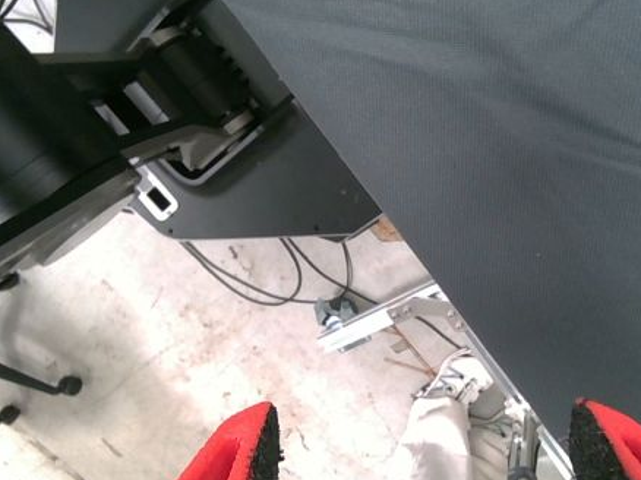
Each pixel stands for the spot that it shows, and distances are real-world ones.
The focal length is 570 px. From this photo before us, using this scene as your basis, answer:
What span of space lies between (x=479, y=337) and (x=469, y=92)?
0.10 metres

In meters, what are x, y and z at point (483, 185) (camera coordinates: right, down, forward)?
(0.056, -0.019, 0.190)

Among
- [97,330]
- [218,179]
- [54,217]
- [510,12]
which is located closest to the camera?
[510,12]

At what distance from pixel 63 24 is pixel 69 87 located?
0.49m

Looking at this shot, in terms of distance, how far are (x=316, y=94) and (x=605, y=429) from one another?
0.485 ft

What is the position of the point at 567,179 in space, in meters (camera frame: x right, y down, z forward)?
(0.080, -0.020, 0.179)

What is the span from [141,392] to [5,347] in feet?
1.86

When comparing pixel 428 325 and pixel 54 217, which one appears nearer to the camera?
pixel 54 217

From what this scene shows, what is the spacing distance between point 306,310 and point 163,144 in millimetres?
932

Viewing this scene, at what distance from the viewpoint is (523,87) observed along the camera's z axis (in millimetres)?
172

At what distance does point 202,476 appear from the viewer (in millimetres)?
77

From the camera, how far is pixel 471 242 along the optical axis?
0.657ft

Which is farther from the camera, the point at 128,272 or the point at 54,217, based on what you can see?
the point at 128,272

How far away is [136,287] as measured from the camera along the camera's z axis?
1727 millimetres

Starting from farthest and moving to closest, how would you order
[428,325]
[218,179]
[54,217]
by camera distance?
[428,325] > [218,179] > [54,217]

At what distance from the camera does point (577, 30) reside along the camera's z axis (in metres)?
0.16

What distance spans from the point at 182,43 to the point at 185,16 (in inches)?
2.20

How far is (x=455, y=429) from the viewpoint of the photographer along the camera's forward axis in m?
1.20

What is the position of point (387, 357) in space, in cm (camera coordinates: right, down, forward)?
(18.1, 32.0, 150.9)

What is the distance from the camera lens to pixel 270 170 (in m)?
0.91

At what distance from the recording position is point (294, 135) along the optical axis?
0.87 meters

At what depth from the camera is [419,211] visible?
0.664 feet

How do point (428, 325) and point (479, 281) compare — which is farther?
point (428, 325)
